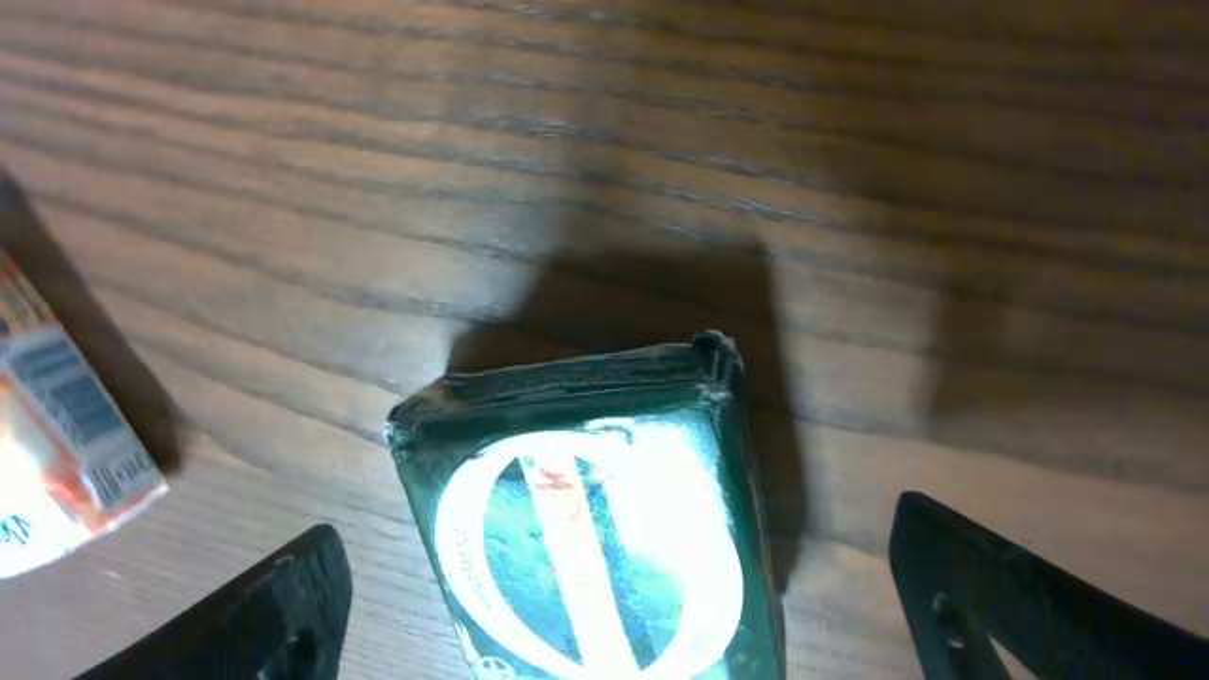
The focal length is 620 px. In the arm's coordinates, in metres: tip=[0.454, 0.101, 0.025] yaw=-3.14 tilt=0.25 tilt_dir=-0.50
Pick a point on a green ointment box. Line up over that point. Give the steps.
Green ointment box: pixel (577, 473)
Going straight down, the gripper lands at: (606, 538)
Error right in the image ≈ -0.005 m
Error up in the image ≈ 0.011 m
Image right, in the arm's axes = (cos(yaw), sin(yaw)) = (cos(-3.14), sin(-3.14)) = (-1.000, -0.002)
Image up, in the arm's axes = (-sin(yaw), cos(yaw)) = (0.002, -1.000)
Move = error right · image right + error up · image up = -0.005 · (-1.000, -0.002) + 0.011 · (0.002, -1.000) = (0.005, -0.011) m
Goal = tip + move = (0.454, 0.101) + (0.005, -0.011) = (0.459, 0.090) m
Length of the move = √(0.005² + (-0.011)²) = 0.012 m
Lined up before moving (within 0.02 m)? 0.012 < 0.02, so yes
